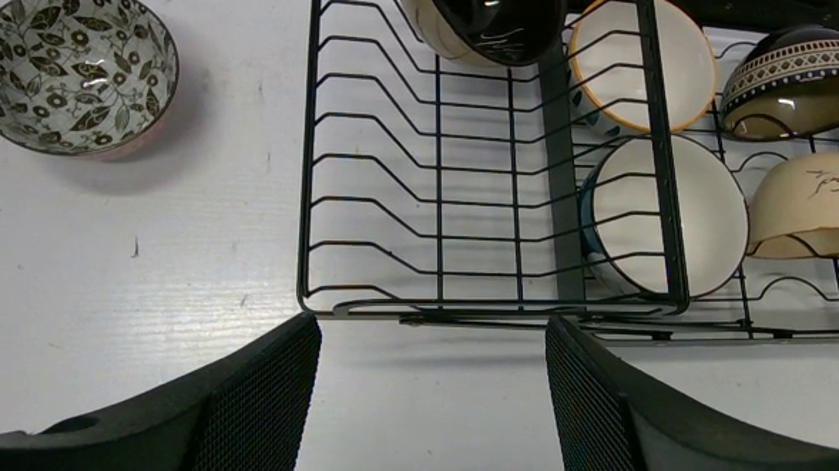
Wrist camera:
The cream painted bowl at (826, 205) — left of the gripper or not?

no

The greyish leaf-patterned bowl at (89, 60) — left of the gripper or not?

yes

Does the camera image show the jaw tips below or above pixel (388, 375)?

In the camera image, the jaw tips are above pixel (388, 375).

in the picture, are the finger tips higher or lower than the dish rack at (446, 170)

The finger tips are lower in the picture.

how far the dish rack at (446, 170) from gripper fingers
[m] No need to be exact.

0.29 m.

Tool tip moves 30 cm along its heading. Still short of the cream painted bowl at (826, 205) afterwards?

no

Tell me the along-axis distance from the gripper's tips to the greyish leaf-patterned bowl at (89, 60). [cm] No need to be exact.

Estimated 26 cm.

